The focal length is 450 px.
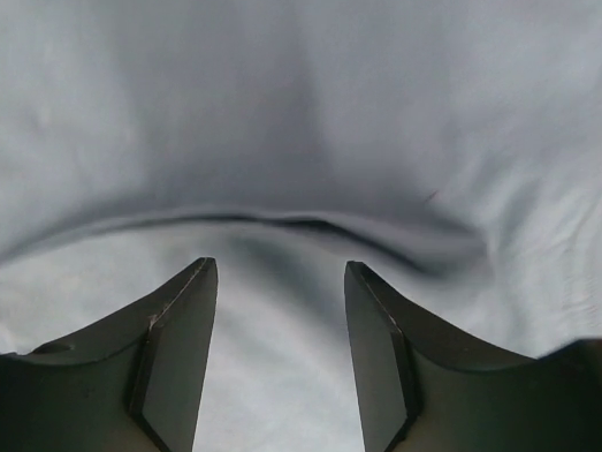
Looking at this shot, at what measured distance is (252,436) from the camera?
0.207 metres

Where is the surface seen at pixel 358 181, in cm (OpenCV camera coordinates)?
(2.0, -1.5, 15.5)

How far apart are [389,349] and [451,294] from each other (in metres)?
0.095

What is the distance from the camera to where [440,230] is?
16.2 cm

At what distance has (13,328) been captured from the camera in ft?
0.599

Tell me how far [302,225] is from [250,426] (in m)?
0.102

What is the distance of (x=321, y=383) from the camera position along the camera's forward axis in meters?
0.194

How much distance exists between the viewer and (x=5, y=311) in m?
0.180

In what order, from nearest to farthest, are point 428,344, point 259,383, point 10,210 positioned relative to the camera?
point 428,344
point 10,210
point 259,383

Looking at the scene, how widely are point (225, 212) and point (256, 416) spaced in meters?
0.099

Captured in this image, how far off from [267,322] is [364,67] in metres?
0.102

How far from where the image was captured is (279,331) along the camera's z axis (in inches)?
7.19

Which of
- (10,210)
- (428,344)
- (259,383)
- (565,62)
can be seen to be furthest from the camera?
(259,383)

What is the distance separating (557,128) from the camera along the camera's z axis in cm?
14.7

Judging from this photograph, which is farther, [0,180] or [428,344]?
[0,180]

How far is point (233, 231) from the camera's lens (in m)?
0.164

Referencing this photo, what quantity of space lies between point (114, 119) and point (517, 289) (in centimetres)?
15.8

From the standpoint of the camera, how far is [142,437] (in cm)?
7.6

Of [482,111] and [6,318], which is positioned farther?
[6,318]

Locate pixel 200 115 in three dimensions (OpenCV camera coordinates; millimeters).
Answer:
(-33, -36, 147)

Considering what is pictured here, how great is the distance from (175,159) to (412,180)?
0.267 feet

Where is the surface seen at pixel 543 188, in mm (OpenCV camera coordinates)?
(83, -13, 155)

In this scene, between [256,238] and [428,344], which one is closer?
[428,344]
